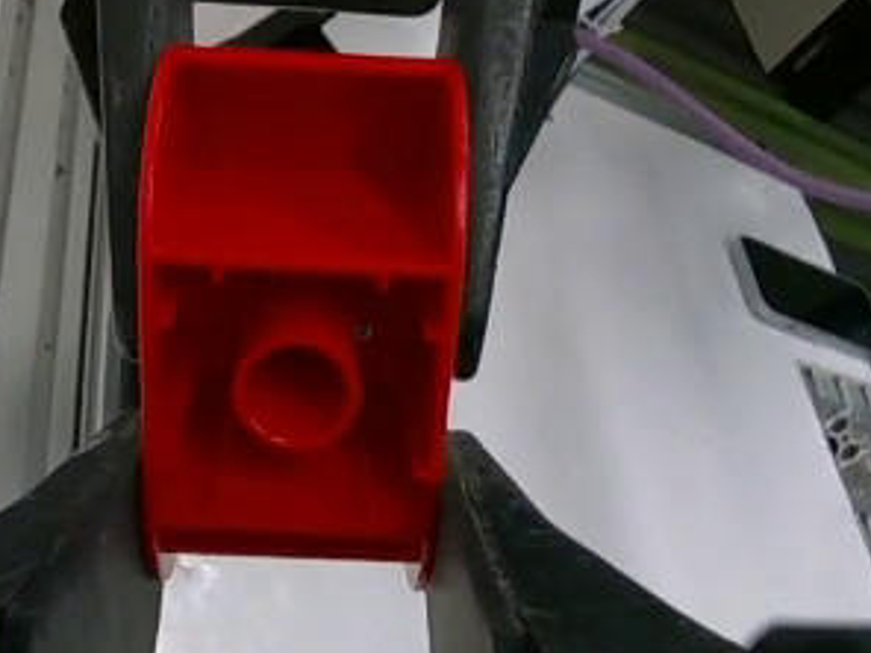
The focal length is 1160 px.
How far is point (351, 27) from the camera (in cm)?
44.5
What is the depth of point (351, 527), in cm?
13.0
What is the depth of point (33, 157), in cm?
57.1
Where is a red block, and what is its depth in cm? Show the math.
Pixel: (304, 172)
Opposite edges: (292, 553), (310, 53)
Apparent span = sqrt((310 - 292)^2 + (553 - 53)^2) = 500 px
True span ≈ 5.5 cm
Depth = focal length * true span / apparent span = 1160 * 5.5 / 500 = 12.8 cm
